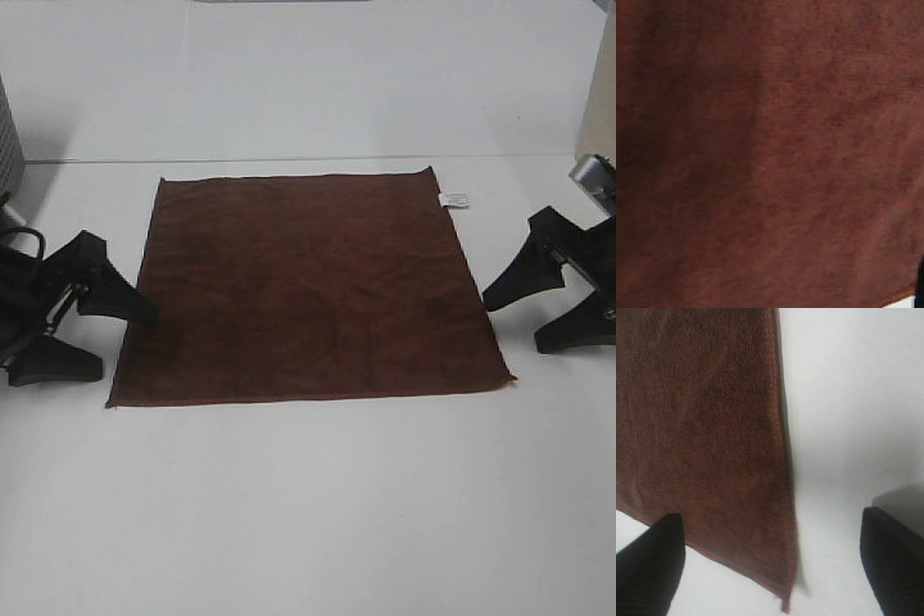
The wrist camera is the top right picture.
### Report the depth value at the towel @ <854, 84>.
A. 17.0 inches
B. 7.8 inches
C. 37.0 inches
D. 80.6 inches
B.

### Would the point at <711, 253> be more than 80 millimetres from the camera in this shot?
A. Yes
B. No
A.

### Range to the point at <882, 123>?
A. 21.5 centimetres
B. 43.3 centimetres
A.

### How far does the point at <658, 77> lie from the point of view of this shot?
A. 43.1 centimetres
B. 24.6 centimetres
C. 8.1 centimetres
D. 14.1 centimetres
D.

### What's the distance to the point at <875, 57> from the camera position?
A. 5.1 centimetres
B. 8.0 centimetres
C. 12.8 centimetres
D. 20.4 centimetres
D.

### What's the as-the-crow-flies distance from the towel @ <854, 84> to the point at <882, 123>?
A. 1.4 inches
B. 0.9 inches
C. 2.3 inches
B.

